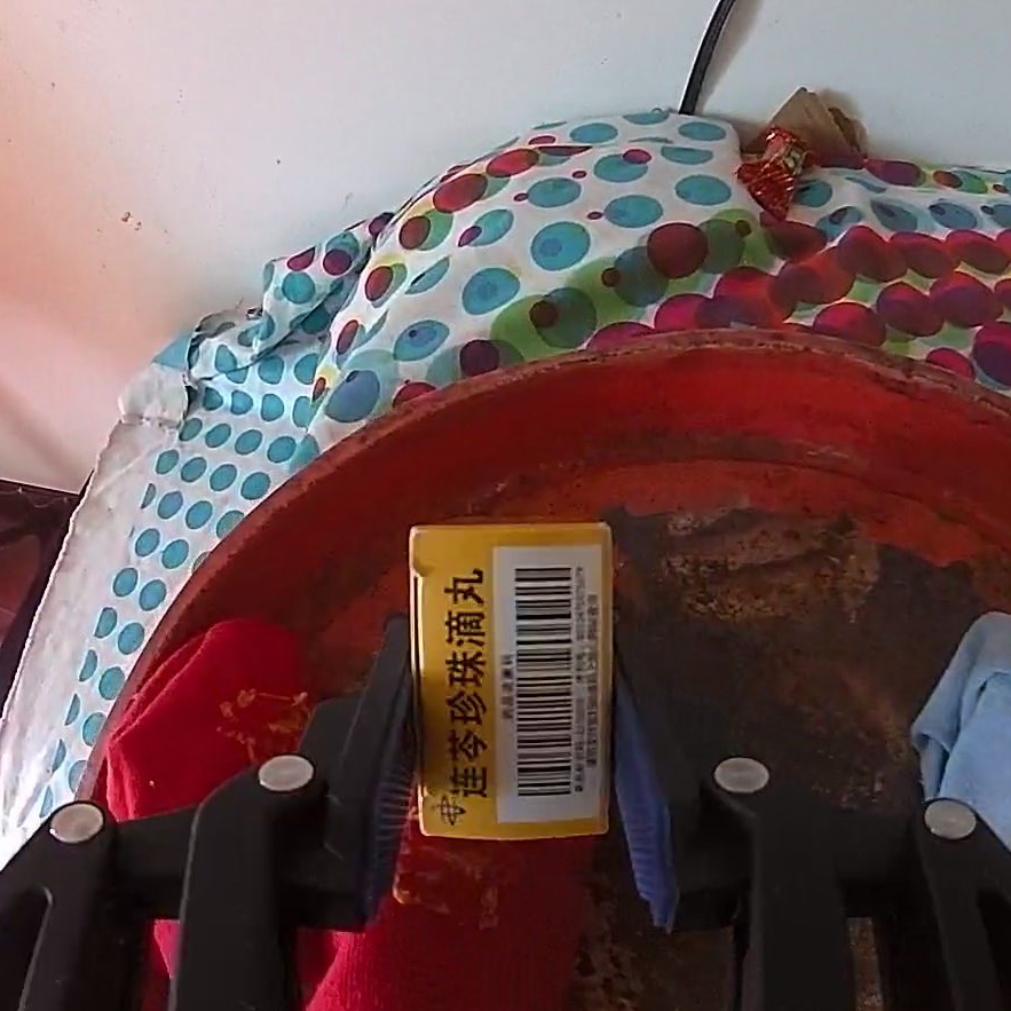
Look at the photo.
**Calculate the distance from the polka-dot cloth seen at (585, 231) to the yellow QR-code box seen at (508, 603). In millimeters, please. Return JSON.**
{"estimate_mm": 210}

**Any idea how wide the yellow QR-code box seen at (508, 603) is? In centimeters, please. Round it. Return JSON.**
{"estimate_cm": 3}

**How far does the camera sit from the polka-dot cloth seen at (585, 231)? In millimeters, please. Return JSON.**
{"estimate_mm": 272}

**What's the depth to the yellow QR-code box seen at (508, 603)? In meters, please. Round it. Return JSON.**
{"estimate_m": 0.10}

